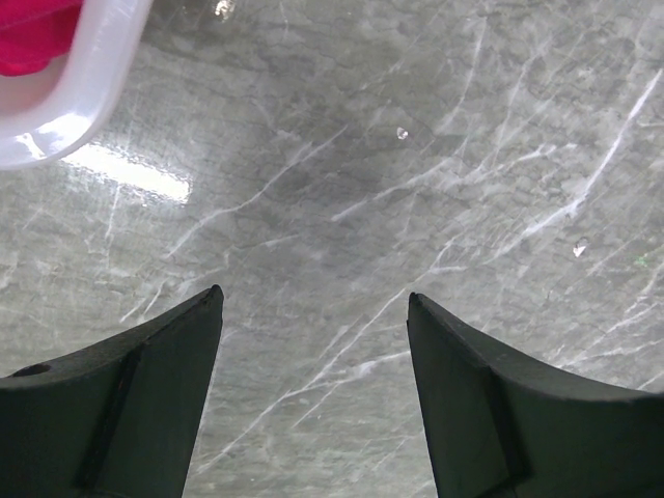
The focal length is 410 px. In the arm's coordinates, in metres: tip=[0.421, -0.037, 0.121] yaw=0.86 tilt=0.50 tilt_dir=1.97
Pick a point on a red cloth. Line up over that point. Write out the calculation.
Red cloth: pixel (37, 28)
Where the gripper would land: (279, 207)
Offset right in the image: about -0.074 m
Offset up in the image: about 0.088 m
Image right, in the arm's axes = (cos(yaw), sin(yaw)) = (cos(0.86), sin(0.86)) = (0.652, 0.758)
Image up, in the arm's axes = (-sin(yaw), cos(yaw)) = (-0.758, 0.652)
Move = offset right * image right + offset up * image up = -0.074 * (0.652, 0.758) + 0.088 * (-0.758, 0.652) = (-0.115, 0.001) m
Target = tip + move = (0.421, -0.037) + (-0.115, 0.001) = (0.306, -0.036) m
Length of the move = sqrt((-0.115)^2 + 0.001^2) = 0.115 m
Lined up already (within 0.02 m)? 0.115 >= 0.02, so no
